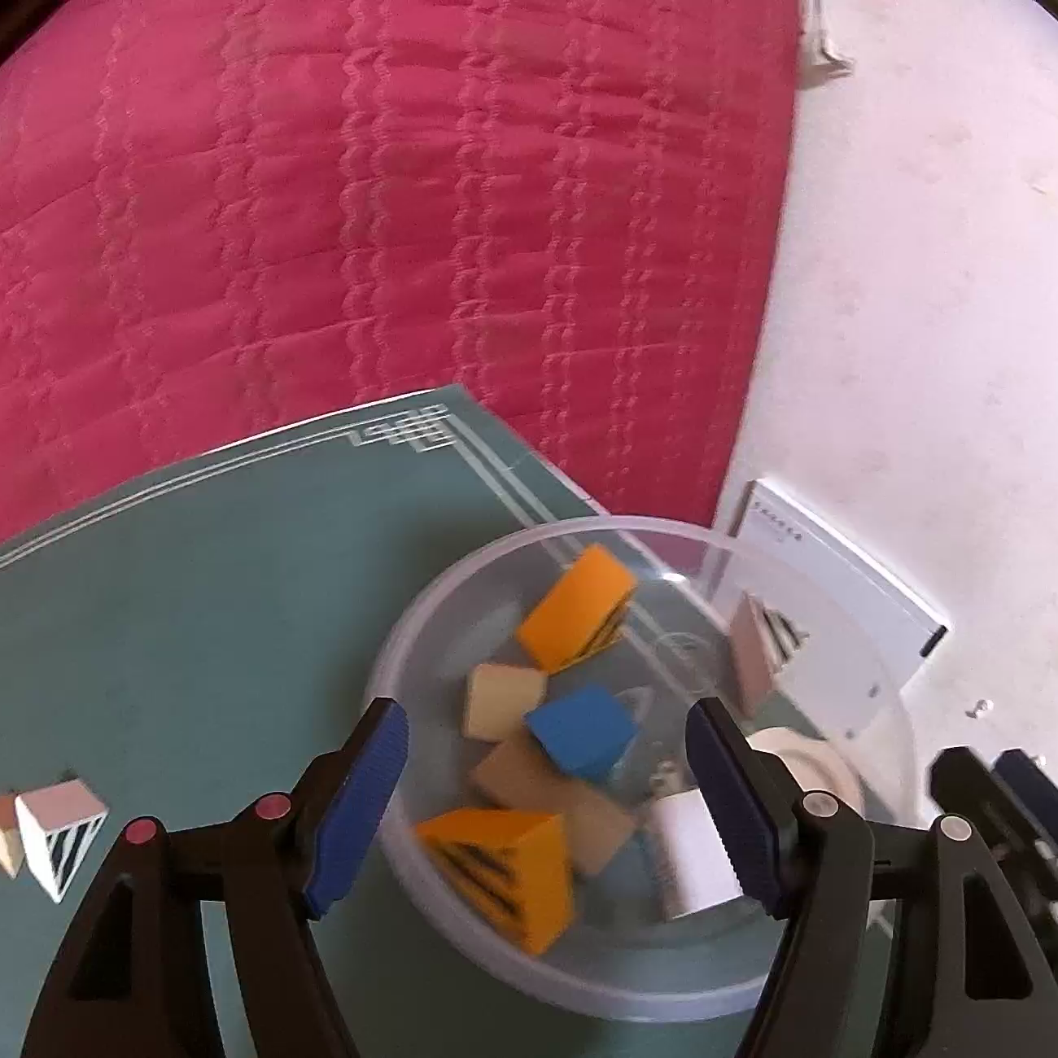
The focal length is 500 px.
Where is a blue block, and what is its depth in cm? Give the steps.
Position in the image: (585, 729)
Endpoints: (560, 696), (612, 767)
Apparent size = sqrt((612 - 560)^2 + (767 - 696)^2) = 88 px
Actual size: about 3.4 cm
Depth = focal length * actual size / apparent size = 500 * 3.4 / 88 = 19.3 cm
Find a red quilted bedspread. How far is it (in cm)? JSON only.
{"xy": [196, 225], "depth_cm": 23.3}
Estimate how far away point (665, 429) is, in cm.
65.2
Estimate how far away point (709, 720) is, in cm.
10.1
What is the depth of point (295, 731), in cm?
18.8
